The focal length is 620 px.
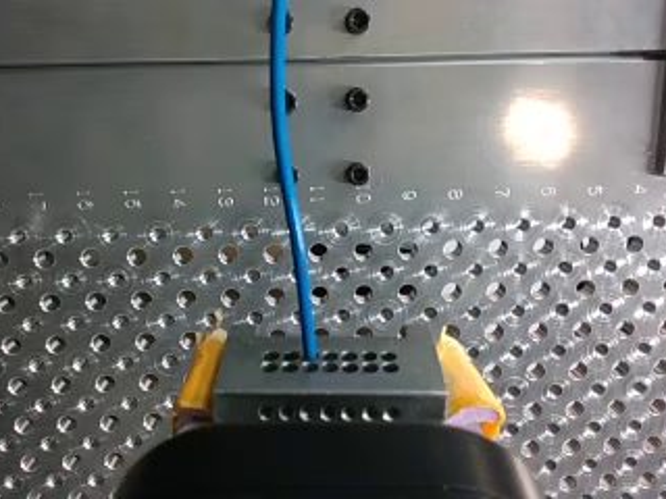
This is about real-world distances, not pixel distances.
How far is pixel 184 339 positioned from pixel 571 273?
0.18m

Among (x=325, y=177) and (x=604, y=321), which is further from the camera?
(x=604, y=321)

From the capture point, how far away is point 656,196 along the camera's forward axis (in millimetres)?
279

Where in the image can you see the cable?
[292,208]

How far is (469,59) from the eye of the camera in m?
0.26

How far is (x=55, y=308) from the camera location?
0.28m

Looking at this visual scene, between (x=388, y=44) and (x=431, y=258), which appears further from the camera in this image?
(x=431, y=258)

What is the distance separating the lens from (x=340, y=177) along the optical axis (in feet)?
0.89

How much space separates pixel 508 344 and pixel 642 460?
0.308ft

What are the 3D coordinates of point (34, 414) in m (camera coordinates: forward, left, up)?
(0.290, 0.140, -0.077)

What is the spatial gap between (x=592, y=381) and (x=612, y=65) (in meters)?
0.14

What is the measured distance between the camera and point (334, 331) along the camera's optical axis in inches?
11.33

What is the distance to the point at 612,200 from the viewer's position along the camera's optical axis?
0.28m

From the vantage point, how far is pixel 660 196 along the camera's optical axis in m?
0.28

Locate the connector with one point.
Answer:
[325, 364]

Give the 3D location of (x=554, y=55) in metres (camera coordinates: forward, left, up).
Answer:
(0.263, -0.091, 0.080)

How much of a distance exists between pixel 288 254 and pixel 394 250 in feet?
0.15

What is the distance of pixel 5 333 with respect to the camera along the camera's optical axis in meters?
0.28
